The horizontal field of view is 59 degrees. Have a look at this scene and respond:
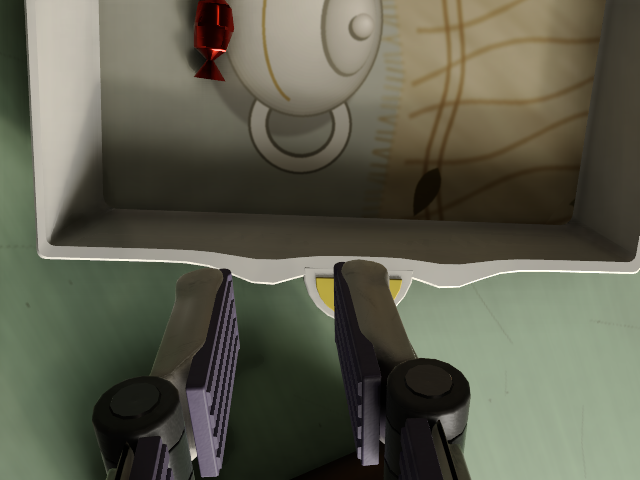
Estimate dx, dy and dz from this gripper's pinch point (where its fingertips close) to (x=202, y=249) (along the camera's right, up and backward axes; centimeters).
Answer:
(-3.5, 2.0, -7.4)

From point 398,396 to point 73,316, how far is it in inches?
7.20

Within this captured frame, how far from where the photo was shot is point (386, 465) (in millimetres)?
108

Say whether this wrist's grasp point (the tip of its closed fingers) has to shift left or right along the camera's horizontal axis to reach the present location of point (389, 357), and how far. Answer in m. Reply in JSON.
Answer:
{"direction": "right", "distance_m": 0.022}

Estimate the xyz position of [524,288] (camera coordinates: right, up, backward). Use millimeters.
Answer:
(95, -22, -259)

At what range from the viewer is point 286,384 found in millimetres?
256

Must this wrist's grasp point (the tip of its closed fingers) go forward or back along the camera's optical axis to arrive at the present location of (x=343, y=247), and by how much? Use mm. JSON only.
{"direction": "forward", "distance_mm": 85}

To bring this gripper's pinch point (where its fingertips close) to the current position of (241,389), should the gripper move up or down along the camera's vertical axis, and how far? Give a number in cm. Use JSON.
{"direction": "down", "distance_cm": 4.4}

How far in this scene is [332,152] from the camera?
0.232 metres

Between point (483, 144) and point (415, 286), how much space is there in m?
0.069

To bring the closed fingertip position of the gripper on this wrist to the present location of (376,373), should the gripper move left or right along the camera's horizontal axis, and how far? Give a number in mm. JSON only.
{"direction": "right", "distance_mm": 19}

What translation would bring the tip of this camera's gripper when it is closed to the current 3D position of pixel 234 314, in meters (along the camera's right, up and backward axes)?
(-0.014, 0.004, -0.010)

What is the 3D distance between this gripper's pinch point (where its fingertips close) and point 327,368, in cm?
12.8

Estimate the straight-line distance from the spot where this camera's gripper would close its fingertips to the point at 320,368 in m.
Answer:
0.127

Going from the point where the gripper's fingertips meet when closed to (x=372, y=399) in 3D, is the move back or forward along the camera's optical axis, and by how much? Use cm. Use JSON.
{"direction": "back", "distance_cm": 2.8}

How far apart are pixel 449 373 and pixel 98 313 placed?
0.591 feet

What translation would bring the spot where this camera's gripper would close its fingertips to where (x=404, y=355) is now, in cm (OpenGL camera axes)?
(2.5, 0.1, 2.5)

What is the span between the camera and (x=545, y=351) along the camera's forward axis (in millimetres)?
268

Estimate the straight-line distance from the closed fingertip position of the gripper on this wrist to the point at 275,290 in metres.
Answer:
0.112

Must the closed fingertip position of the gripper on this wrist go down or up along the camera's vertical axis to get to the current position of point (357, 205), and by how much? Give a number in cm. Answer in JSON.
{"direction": "up", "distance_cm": 3.8}
